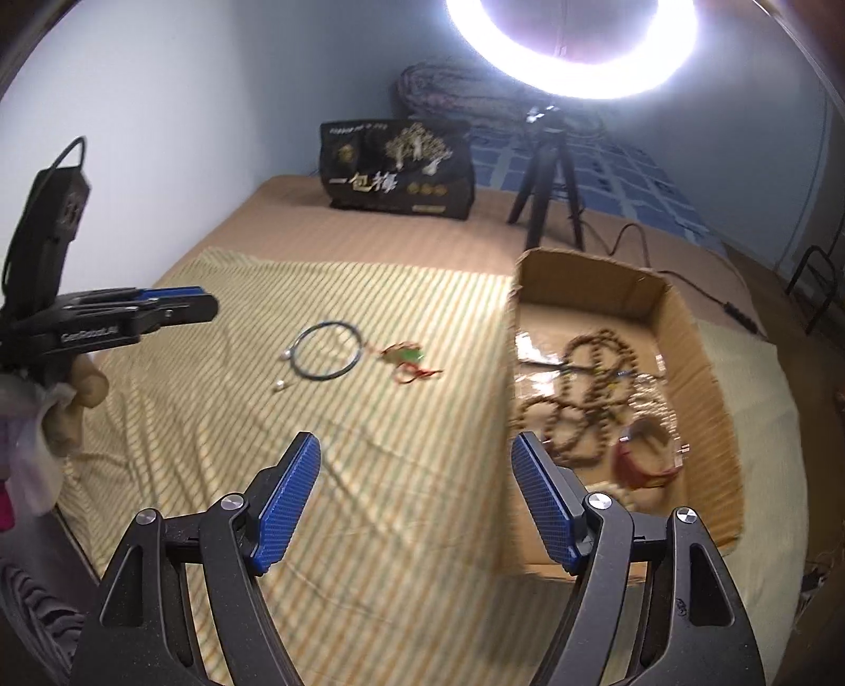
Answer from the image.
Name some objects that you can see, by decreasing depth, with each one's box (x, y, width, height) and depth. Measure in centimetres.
1. rolled blanket: [397, 58, 153, 71]; 79.4 cm
2. black package: [320, 119, 155, 101]; 40.8 cm
3. cardboard box: [502, 249, 242, 331]; 29.5 cm
4. black tripod: [508, 108, 77, 143]; 28.3 cm
5. green pendant: [401, 348, 23, 17]; 27.9 cm
6. brown bead necklace: [515, 329, 124, 139]; 24.5 cm
7. red bracelet: [614, 415, 75, 75]; 17.6 cm

